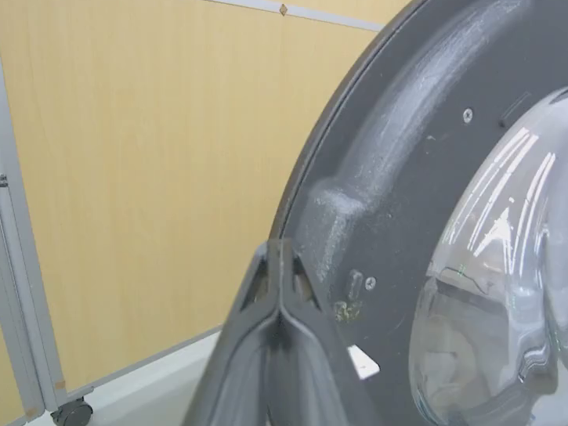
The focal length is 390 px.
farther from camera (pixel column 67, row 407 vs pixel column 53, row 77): pixel column 67, row 407
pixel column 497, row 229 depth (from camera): 21.5 cm
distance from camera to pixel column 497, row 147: 23.2 cm
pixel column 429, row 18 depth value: 21.1 cm
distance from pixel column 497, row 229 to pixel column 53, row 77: 60.5 cm
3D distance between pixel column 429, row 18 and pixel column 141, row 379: 86.9 cm
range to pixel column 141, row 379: 82.2 cm
